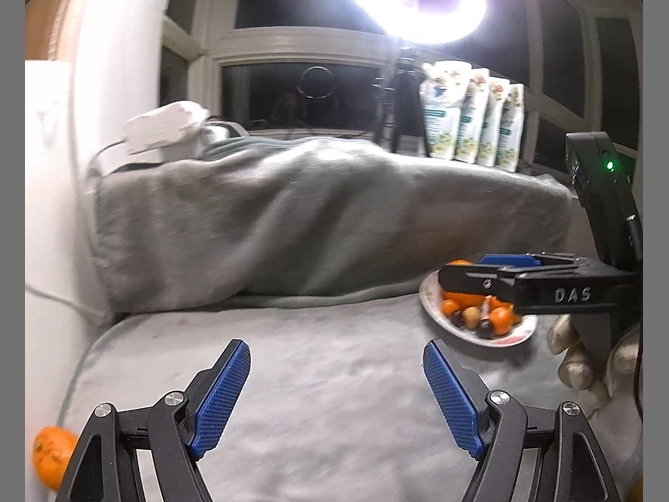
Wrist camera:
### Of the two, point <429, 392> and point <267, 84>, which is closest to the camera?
point <429, 392>

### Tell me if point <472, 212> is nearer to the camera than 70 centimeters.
yes

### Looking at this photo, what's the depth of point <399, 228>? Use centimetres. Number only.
34.7

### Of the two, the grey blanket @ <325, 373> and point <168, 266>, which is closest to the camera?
grey blanket @ <325, 373>

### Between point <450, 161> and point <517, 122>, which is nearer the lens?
point <450, 161>

